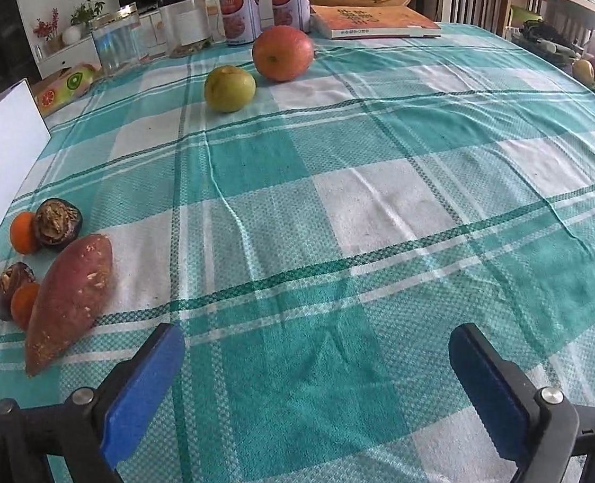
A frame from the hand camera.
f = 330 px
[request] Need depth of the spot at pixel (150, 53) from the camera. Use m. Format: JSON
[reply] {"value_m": 0.472}
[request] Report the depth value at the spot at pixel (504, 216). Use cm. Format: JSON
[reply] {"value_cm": 18.8}
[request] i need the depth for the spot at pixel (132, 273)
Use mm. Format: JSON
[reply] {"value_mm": 186}
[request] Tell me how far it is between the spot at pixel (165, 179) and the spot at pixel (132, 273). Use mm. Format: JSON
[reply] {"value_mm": 90}
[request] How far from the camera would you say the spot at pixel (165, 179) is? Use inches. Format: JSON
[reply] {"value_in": 9.6}
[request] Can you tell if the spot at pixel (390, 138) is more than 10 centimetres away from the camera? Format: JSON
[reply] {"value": true}
